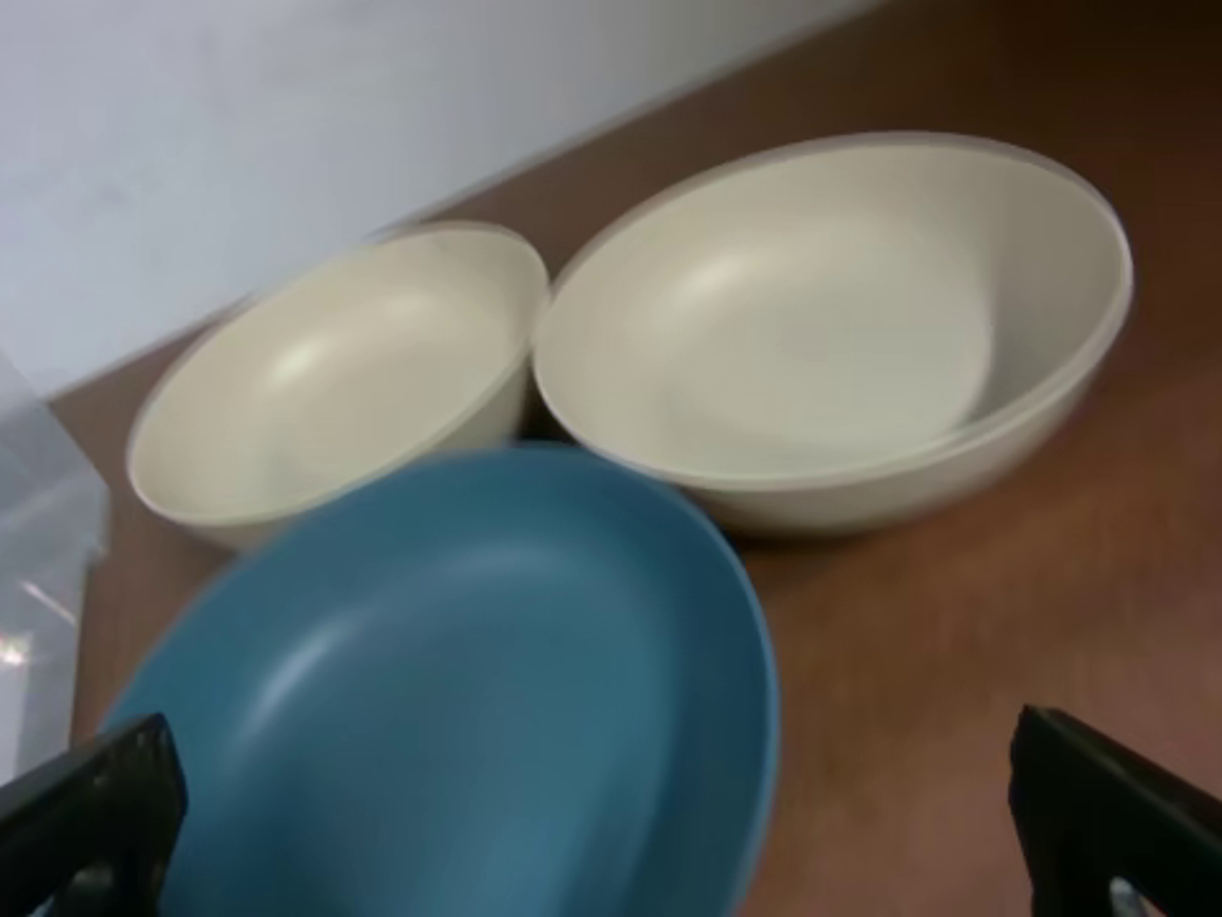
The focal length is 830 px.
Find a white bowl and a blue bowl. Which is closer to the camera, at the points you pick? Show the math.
White bowl: pixel (828, 329), depth ≈ 34.9 cm
Blue bowl: pixel (462, 686), depth ≈ 26.8 cm
Depths: 26.8 < 34.9
Answer: blue bowl
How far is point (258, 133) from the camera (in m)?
0.52
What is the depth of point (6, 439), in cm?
35.7
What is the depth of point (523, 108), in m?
0.57
